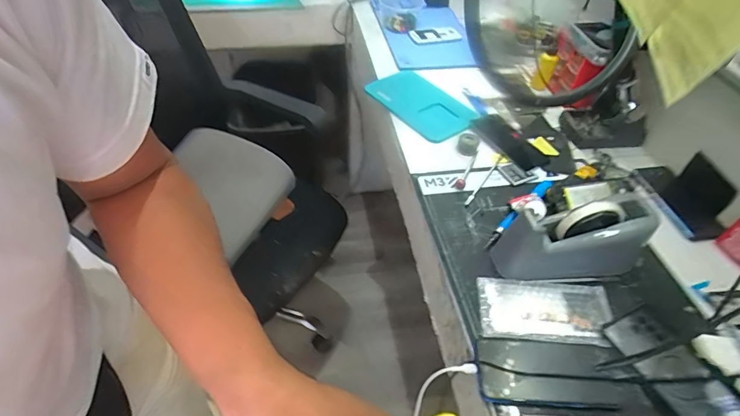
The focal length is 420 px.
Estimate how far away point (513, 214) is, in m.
0.68
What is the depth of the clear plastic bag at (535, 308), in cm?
57.2
